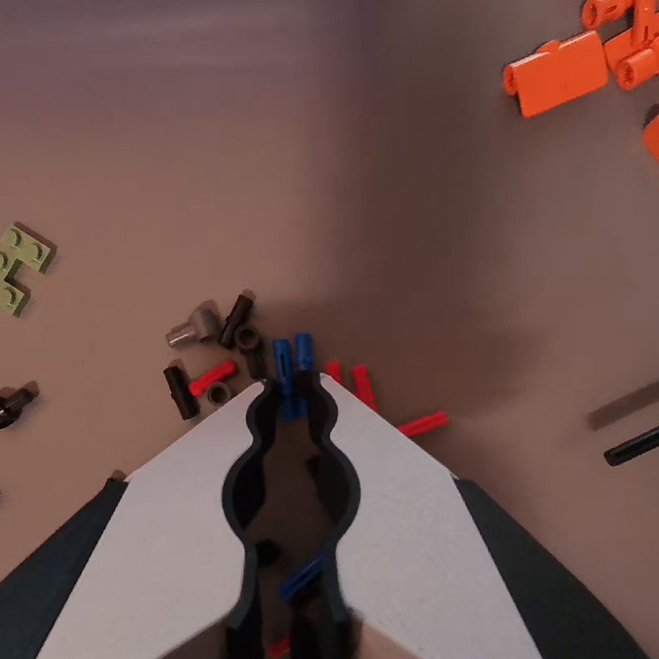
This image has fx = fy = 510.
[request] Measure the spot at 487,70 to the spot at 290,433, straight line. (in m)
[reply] 0.121 m
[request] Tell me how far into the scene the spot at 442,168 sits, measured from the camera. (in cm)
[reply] 16.7 cm
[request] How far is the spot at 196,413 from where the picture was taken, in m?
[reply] 0.150 m
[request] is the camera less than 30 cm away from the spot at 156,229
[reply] Yep
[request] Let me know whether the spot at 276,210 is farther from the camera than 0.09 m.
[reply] Yep
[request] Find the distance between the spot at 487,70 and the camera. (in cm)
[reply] 17.2 cm
